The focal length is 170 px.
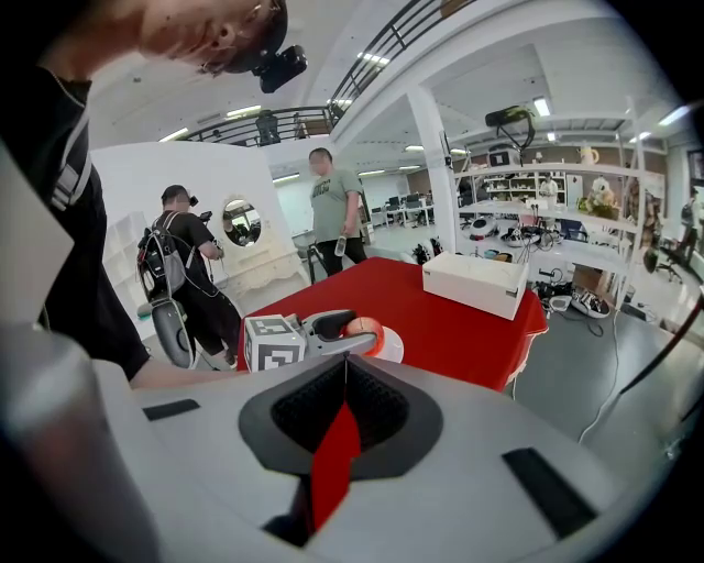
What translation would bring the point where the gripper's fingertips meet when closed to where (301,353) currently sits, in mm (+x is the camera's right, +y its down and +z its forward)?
(-56, 48, 95)

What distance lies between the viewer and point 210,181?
4.654 feet

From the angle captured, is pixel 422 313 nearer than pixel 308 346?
No

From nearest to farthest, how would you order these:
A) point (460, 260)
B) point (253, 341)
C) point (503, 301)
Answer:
1. point (253, 341)
2. point (503, 301)
3. point (460, 260)

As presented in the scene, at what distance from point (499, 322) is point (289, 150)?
4150 millimetres

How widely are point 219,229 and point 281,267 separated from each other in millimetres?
863

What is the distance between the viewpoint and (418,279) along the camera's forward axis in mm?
539

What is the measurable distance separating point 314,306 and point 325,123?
4689 mm

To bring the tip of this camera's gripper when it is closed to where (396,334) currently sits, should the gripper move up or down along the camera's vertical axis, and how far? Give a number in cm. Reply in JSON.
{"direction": "down", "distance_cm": 7.2}

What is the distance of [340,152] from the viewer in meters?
3.394

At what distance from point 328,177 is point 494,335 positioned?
167.8cm

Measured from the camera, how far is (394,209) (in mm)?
6042

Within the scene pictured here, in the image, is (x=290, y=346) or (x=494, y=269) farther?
(x=494, y=269)

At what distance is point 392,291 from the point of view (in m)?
0.520

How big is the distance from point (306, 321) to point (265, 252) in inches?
74.93

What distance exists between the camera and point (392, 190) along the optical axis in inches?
233.45

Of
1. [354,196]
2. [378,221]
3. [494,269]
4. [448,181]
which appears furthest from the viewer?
[378,221]

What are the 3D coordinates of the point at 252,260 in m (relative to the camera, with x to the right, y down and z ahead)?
(-1.155, -0.192, 1.803)

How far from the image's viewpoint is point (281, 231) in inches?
79.68

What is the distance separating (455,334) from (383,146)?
5465mm

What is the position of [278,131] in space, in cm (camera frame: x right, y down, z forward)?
(-168.8, -343.7, 302.4)

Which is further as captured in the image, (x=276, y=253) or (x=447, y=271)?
(x=276, y=253)

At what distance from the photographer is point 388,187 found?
230.51 inches

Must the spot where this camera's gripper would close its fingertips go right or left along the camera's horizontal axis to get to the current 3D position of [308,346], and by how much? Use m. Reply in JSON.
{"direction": "left", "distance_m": 0.055}

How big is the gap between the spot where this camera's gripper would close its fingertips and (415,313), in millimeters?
337

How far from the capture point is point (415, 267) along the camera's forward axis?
630 millimetres

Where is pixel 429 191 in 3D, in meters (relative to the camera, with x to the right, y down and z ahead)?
(3.075, -3.273, 5.696)
